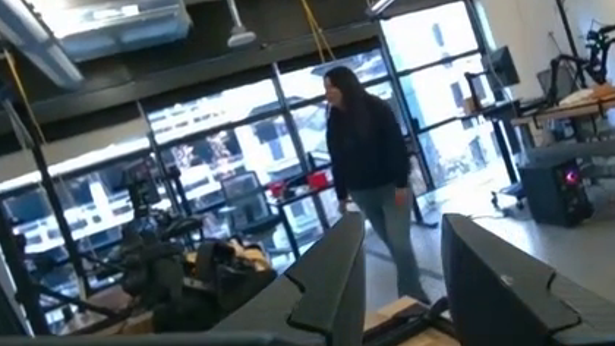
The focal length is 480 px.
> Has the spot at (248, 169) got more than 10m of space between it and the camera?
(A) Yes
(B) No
B
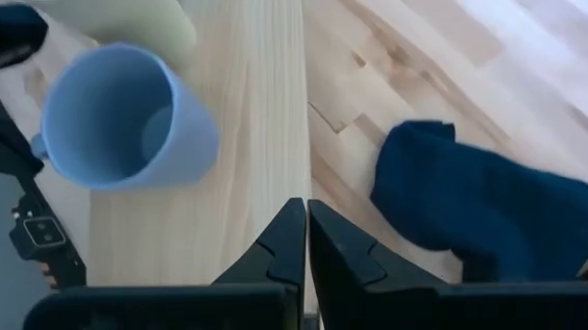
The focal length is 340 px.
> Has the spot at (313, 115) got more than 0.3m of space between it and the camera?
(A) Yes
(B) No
A
